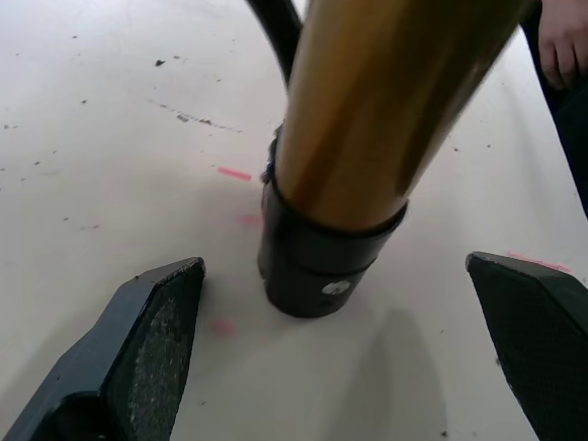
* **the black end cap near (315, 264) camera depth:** 8.2 cm.
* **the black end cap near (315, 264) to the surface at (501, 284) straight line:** 4.2 cm.
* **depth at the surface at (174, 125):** 13.5 cm.
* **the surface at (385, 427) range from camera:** 8.9 cm.
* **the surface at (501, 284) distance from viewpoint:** 8.6 cm.
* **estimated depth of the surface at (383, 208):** 7.0 cm.
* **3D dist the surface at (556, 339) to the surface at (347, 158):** 4.9 cm.
